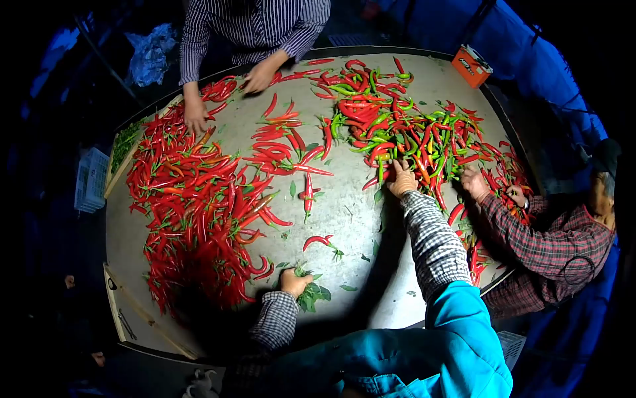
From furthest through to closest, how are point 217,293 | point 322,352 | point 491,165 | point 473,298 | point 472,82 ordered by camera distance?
point 472,82 > point 491,165 > point 217,293 > point 322,352 > point 473,298

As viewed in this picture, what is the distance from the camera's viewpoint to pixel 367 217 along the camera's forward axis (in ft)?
1.991

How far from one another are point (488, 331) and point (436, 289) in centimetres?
12.1

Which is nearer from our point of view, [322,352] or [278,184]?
[322,352]

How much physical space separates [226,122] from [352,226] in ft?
2.041

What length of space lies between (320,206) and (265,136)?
0.314m

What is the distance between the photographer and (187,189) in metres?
0.552

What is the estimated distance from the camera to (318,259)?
1.891 ft

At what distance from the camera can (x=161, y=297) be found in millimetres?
493

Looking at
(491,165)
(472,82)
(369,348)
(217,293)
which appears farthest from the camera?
(472,82)

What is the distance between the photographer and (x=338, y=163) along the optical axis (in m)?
0.650

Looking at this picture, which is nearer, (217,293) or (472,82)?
(217,293)

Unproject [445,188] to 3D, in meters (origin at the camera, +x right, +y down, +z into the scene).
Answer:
(0.449, -0.046, 0.630)

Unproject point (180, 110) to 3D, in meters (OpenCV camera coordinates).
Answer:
(-0.610, -0.396, 0.673)

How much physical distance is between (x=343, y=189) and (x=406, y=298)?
39.9cm

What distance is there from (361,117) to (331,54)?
1.427ft

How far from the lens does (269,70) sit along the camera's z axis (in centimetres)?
59.0

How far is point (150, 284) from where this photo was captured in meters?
0.509

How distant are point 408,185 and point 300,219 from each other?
32.8cm

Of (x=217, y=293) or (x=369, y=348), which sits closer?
(x=369, y=348)

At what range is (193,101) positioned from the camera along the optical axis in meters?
0.550

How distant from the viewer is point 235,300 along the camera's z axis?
51.3 centimetres

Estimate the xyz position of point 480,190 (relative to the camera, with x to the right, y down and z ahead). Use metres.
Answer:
(0.504, -0.035, 0.491)
